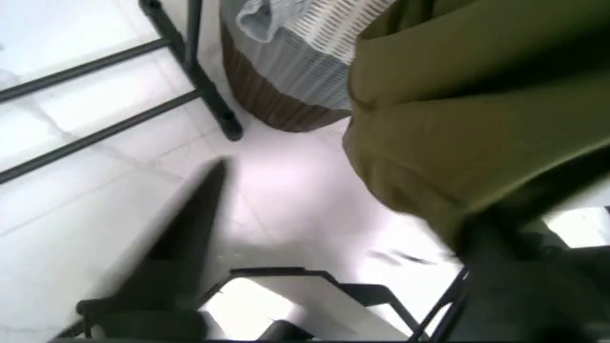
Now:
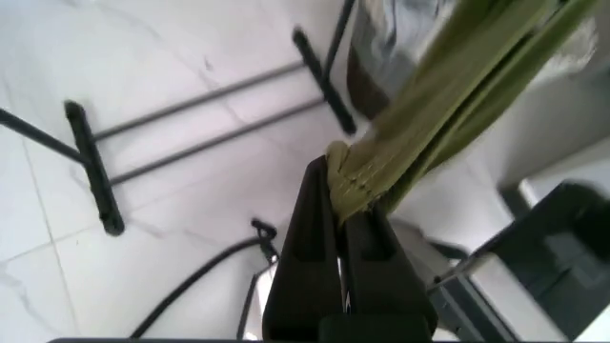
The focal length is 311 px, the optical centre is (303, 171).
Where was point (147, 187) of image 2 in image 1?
out of view
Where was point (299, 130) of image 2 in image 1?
[164, 138]
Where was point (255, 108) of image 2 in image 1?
[90, 112]
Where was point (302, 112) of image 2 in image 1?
[166, 113]
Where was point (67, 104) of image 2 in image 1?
out of view
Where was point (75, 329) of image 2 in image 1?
out of view
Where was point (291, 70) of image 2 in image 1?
[142, 53]
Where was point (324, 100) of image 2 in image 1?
[196, 94]
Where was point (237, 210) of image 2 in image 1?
[76, 272]
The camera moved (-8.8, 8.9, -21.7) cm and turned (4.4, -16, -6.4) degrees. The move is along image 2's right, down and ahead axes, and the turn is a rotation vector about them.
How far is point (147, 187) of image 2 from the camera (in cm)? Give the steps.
Match in image 1: out of view, so can't triangulate
Depth ≈ 86.2 cm
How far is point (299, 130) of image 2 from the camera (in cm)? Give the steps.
Match in image 1: (164, 138)
Lens distortion: small
Corrected for the turn = (164, 138) rotated by (-4.4, 16, 6.4) degrees = (262, 154)
Disparity in x = 262 − 299 = -37 px
Pixels from centre = 262 − 303 = -41 px
Depth = (focal length × move right − pixels from centre × move ahead) / disparity = (311 × (-8.8) − (-41) × (-21.7)) / (-37) = (-2736.8 − 889.7) / (-37) = -3626.5 / (-37) = 98.0 cm
